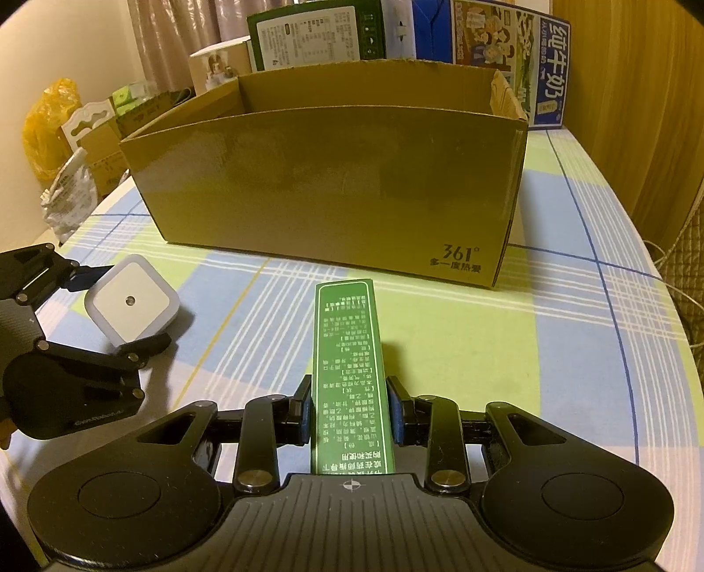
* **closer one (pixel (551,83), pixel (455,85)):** pixel (455,85)
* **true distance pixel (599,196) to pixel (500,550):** 441 millimeters
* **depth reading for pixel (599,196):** 315 millimeters
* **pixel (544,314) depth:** 213 millimeters
